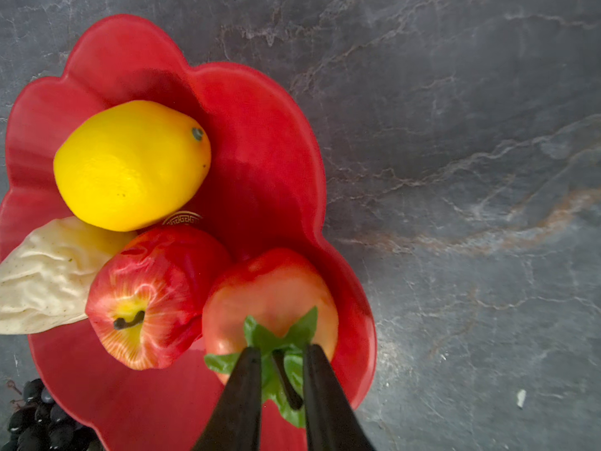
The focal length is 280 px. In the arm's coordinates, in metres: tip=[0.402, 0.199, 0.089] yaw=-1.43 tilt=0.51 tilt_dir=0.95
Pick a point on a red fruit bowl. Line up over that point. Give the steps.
Red fruit bowl: at (261, 132)
Going straight down, the gripper lands at: (277, 358)
Gap right in the image: about -0.025 m
Gap up in the image: about 0.074 m
Image right, in the arm's axes = (cos(yaw), sin(yaw)) = (cos(-1.43), sin(-1.43)) = (0.140, -0.990)
Image up, in the arm's axes = (-sin(yaw), cos(yaw)) = (0.990, 0.140)
Move = gap right * image right + gap up * image up = -0.025 * (0.140, -0.990) + 0.074 * (0.990, 0.140) = (0.070, 0.035) m
Goal = tip + move = (0.402, 0.199) + (0.070, 0.035) = (0.472, 0.234) m
Distance to move = sqrt(0.070^2 + 0.035^2) = 0.078 m
Lined up to begin with (within 0.02 m)? 0.078 >= 0.02, so no
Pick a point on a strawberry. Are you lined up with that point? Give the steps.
Strawberry: at (269, 288)
Going straight down, the gripper lands at: (277, 358)
Gap right in the image: about -0.010 m
Gap up in the image: about 0.015 m
Image right, in the arm's axes = (cos(yaw), sin(yaw)) = (cos(-1.43), sin(-1.43)) = (0.140, -0.990)
Image up, in the arm's axes = (-sin(yaw), cos(yaw)) = (0.990, 0.140)
Move = gap right * image right + gap up * image up = -0.010 * (0.140, -0.990) + 0.015 * (0.990, 0.140) = (0.013, 0.012) m
Goal = tip + move = (0.402, 0.199) + (0.013, 0.012) = (0.415, 0.211) m
Distance to move = sqrt(0.013^2 + 0.012^2) = 0.018 m
Lined up (within 0.02 m)? 0.018 < 0.02, so yes
